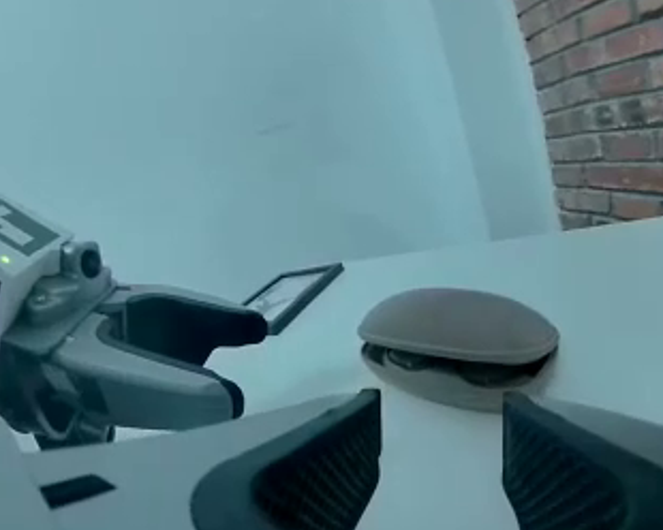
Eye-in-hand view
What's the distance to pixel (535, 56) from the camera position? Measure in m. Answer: Close to 0.520 meters.
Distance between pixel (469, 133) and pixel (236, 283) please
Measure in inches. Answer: Somewhere around 25.0 inches.
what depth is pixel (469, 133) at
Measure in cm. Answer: The depth is 61.6 centimeters.
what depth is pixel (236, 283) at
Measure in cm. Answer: About 79.6 centimeters from the camera.
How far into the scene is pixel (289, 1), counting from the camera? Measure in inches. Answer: Depth: 24.8 inches.
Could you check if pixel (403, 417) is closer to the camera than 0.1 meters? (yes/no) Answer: No.
